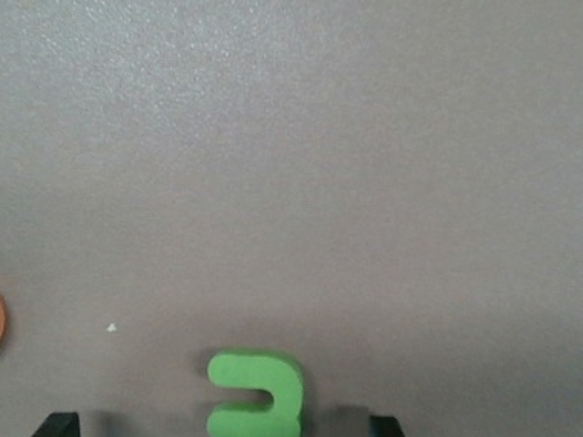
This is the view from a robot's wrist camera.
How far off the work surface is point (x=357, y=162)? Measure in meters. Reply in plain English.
It's 0.000m up.
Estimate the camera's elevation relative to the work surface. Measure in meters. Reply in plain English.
It's 0.155m up.
